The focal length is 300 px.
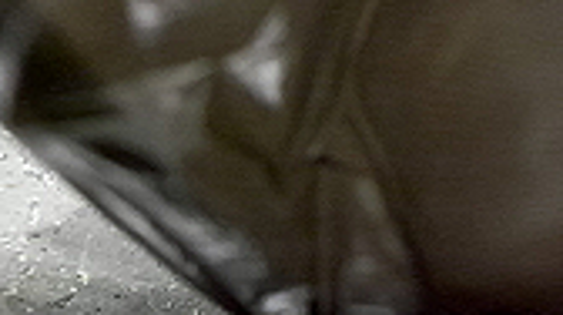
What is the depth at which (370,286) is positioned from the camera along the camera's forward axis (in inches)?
4.07

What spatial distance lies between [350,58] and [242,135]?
41mm

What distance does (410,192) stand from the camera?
9.6 cm

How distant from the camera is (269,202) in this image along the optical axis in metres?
0.100

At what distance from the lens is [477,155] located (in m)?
0.088

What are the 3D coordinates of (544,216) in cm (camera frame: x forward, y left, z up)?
(8.9, -7.7, -1.7)

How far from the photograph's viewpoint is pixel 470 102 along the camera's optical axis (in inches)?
3.33

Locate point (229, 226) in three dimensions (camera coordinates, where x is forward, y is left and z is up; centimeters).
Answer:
(10.2, 1.7, -2.3)

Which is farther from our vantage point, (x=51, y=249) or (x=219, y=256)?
(x=51, y=249)

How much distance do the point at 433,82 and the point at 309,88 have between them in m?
0.036

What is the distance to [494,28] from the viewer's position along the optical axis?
0.287 ft

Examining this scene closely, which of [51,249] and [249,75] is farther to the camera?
[51,249]

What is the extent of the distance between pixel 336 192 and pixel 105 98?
8.0cm

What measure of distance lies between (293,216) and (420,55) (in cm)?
6.2

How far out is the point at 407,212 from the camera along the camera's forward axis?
0.098 m

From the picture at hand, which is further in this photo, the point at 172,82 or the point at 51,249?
the point at 51,249

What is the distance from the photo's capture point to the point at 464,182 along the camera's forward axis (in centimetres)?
9.1

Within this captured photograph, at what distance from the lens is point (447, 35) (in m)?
0.086

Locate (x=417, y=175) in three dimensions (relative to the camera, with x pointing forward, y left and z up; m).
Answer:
(0.093, -0.042, -0.006)

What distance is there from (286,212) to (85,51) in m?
0.080

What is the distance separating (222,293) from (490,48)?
0.118 m
